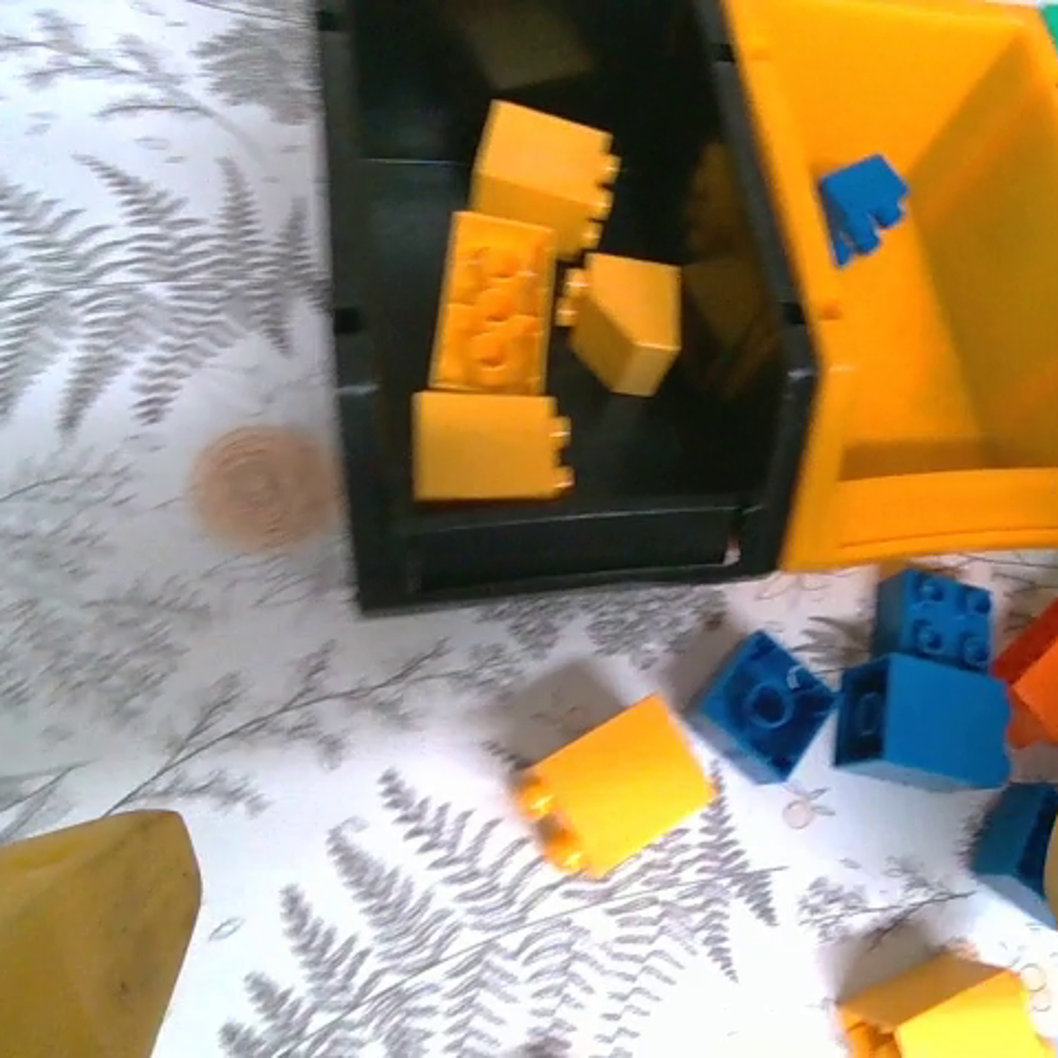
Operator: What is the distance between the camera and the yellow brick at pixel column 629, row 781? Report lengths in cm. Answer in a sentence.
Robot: The yellow brick at pixel column 629, row 781 appears at a camera distance of 22.1 centimeters.
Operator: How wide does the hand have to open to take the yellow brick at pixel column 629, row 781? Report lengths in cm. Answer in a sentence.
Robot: The real-world width of the yellow brick at pixel column 629, row 781 is close to 3.1 centimeters.
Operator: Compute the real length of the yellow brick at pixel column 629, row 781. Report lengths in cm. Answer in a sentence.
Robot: The length of the yellow brick at pixel column 629, row 781 is about 4.5 centimeters.
